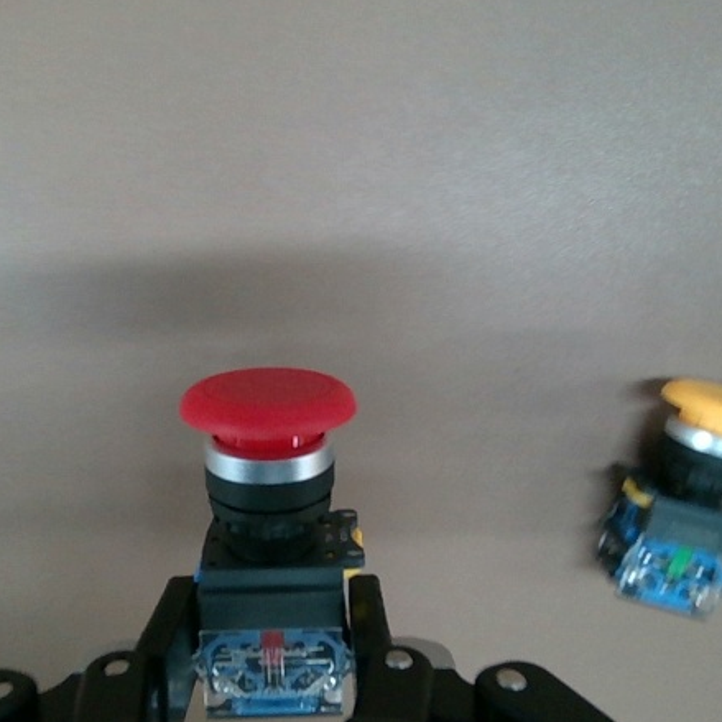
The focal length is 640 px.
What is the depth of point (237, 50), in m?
0.222
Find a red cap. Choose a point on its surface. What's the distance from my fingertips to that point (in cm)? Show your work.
Where the fingertips would meet: at (272, 609), depth ≈ 16.4 cm
Red cap: at (265, 411), depth ≈ 13.2 cm
Ahead = object depth − fingertip depth = 13.2 − 16.4 = -3.2 cm
Right of the fingertips ≈ 0.1 cm
Down from the fingertips ≈ -5.3 cm
Straight-line distance = √(ahead² + right² + down²) = √((-3.2)² + 0.1² + (-5.3)²) = 6.2 cm
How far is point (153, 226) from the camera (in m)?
0.239
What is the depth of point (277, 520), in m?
0.135
